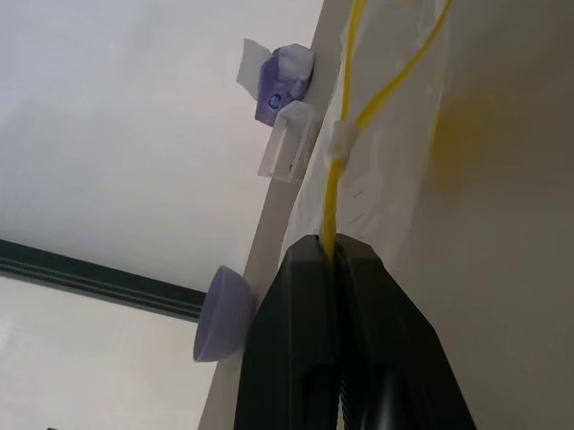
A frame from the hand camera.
<question>How far away from the viewer does the yellow strip at column 332, row 190 sit?</question>
<answer>8.9 cm</answer>
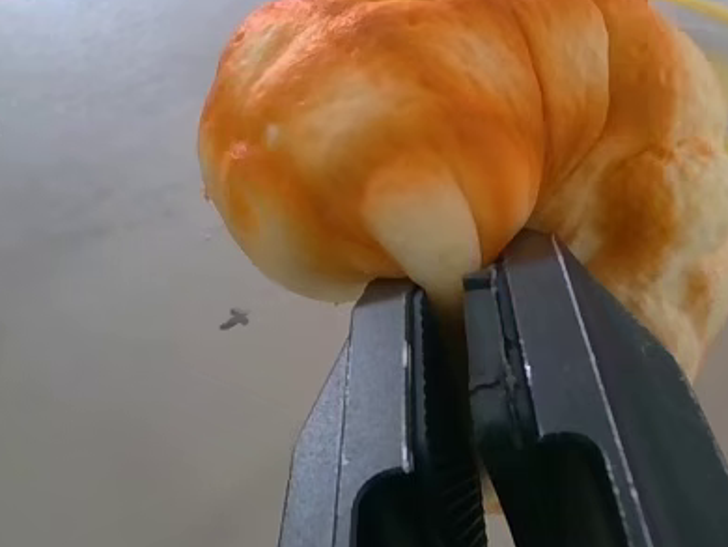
<question>How far away from the viewer does the spot at pixel column 445, row 230 sit?</question>
<answer>8.0 cm</answer>
